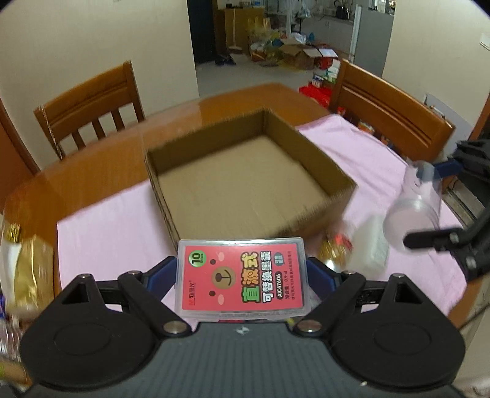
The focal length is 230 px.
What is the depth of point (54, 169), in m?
0.456
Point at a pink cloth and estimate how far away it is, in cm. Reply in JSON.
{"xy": [107, 230], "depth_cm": 34.2}
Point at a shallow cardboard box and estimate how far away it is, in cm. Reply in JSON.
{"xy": [245, 178], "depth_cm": 38.7}
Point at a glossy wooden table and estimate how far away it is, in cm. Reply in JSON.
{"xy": [101, 171], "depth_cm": 43.6}
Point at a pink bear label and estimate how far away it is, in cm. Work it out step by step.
Position in the image: (241, 275)
Edge pixels: (183, 279), (300, 276)
Size in pixels = √((300 − 183)² + (279 − 276)²) = 117 px
True size ≈ 7.2 cm
Distance = focal length × true size / size in pixels = 230 × 7.2 / 117 = 14.2 cm
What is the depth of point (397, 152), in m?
0.514
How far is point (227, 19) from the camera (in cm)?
264.7
